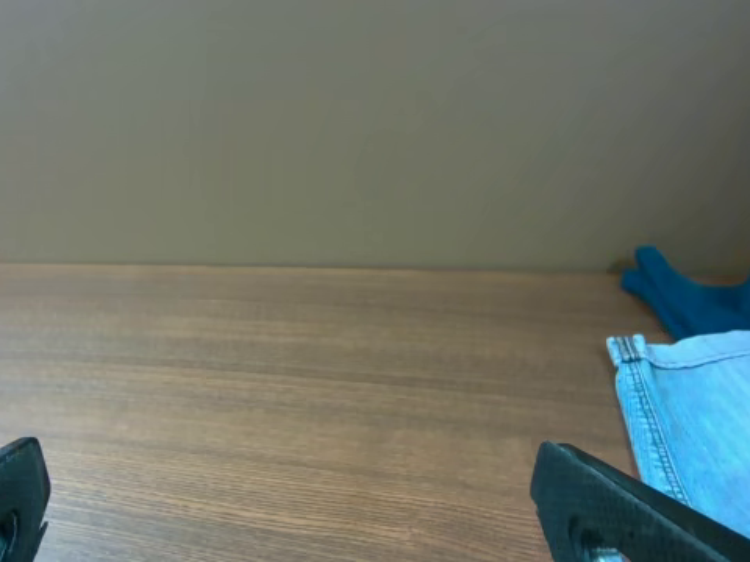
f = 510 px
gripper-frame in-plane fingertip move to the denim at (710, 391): 296 millimeters right / 155 millimeters down
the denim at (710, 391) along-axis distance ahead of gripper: 229 millimeters
